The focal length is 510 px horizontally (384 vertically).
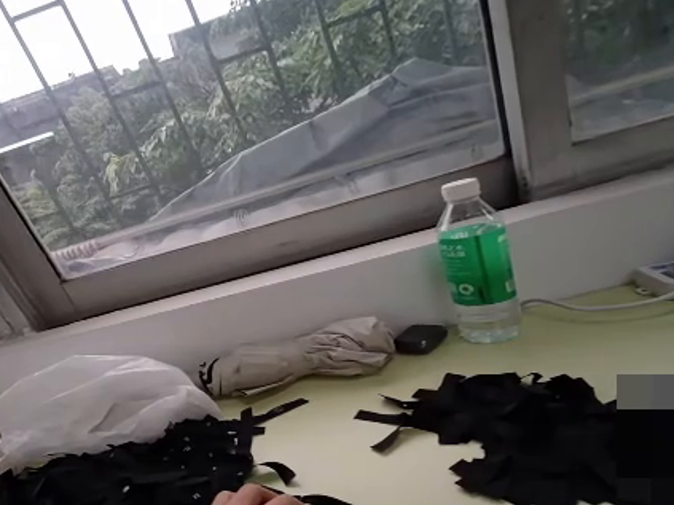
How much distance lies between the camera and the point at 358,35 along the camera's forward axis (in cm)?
192.0

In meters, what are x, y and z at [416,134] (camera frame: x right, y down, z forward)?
(0.115, -0.249, 0.981)

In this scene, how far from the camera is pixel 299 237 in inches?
29.22

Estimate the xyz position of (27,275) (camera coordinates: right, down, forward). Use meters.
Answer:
(-0.436, 0.033, 0.655)

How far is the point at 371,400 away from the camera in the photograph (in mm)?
522

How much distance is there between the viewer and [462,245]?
58.0 centimetres

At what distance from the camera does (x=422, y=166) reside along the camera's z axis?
88.7 centimetres

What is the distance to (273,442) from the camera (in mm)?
465

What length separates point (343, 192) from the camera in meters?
0.86

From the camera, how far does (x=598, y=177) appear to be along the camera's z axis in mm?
766

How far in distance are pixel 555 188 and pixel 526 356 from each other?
31.4cm

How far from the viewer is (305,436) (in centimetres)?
47.0

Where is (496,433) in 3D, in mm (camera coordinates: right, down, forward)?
(126, 192, 428)
